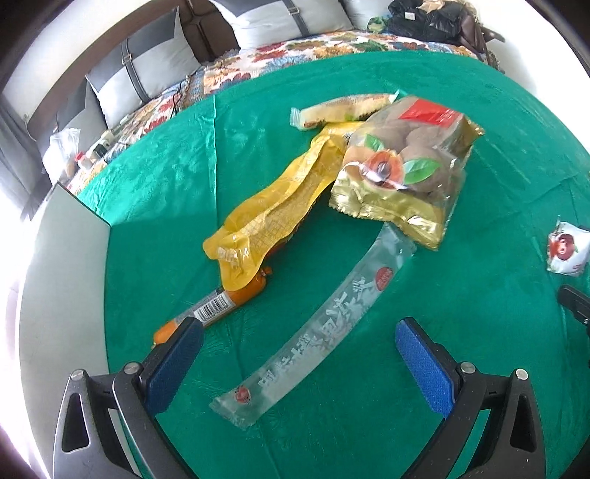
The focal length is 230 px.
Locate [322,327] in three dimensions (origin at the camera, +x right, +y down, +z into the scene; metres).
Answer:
(0.012, 0.037, 0.107)

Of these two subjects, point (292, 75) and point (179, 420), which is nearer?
point (179, 420)

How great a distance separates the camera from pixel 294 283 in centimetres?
13.8

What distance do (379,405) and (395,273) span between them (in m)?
0.076

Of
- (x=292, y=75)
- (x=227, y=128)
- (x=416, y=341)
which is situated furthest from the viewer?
(x=292, y=75)

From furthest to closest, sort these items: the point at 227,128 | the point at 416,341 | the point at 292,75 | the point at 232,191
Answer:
the point at 292,75, the point at 227,128, the point at 232,191, the point at 416,341

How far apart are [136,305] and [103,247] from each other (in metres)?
0.105

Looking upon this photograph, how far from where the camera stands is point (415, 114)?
11.1cm

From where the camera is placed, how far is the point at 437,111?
0.109 metres

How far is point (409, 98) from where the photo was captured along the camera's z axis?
12.7cm

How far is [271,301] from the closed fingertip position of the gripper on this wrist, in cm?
1.8

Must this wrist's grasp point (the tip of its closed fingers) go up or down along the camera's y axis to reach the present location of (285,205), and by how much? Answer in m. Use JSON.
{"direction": "up", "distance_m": 0.064}

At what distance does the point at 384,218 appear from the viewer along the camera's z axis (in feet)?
0.381

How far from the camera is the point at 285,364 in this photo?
10.3 cm

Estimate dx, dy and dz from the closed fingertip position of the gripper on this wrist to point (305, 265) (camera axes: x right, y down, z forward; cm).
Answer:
(0.5, -2.7, 1.1)

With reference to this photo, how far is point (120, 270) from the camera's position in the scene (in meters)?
0.179

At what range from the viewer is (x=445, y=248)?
0.411 feet

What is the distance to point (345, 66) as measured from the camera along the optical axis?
0.266m

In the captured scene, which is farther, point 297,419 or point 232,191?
point 232,191

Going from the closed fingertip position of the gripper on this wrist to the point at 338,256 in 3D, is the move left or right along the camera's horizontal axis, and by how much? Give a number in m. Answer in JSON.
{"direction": "right", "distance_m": 0.025}

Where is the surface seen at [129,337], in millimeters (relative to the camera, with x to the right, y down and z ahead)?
(-145, 73, 145)

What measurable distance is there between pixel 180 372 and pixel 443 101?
1.151ft

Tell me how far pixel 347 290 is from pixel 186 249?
0.427ft

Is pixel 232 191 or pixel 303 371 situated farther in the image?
pixel 232 191

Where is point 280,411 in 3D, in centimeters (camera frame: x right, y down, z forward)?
(-1.0, 9.0, 10.6)

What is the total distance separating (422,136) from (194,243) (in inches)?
6.91

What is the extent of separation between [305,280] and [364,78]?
0.958 feet
